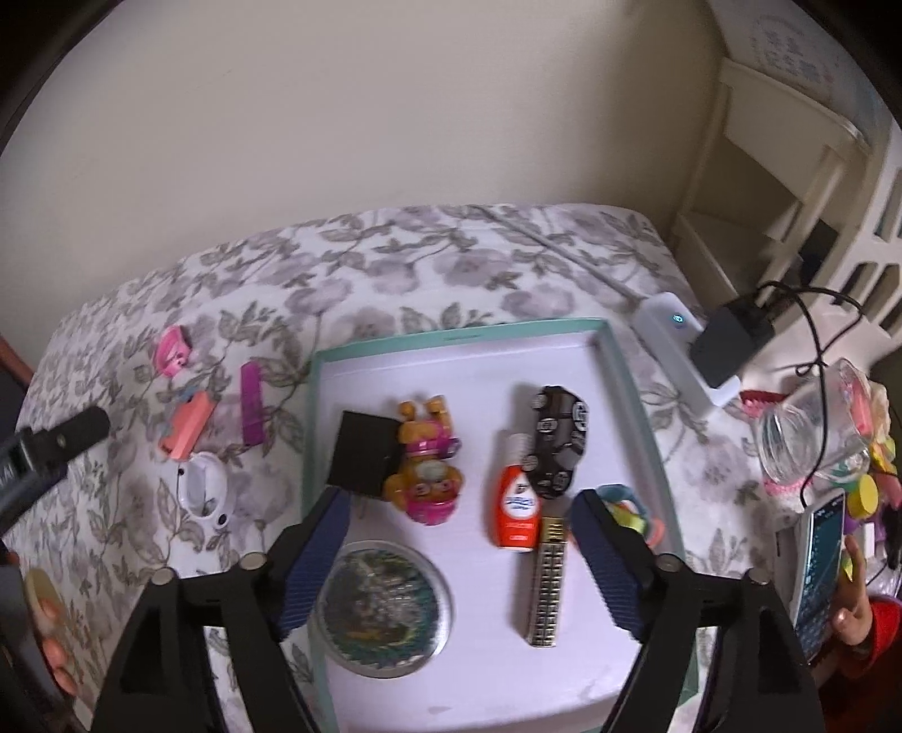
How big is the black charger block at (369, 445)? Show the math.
Physical size ≈ 5.2 cm
Opposite edges: (358, 495), (377, 415)
Size in the image = √((377 − 358)² + (495 − 415)²) = 82 px
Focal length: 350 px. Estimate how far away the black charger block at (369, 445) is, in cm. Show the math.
Depth = focal length × physical size ÷ size in the image = 350 × 5.2 ÷ 82 = 22.2 cm
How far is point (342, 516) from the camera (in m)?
0.105
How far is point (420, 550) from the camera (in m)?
0.206
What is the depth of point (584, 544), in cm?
9.6
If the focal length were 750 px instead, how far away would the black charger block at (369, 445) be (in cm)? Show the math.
Depth = focal length × physical size ÷ size in the image = 750 × 5.2 ÷ 82 = 47.6 cm
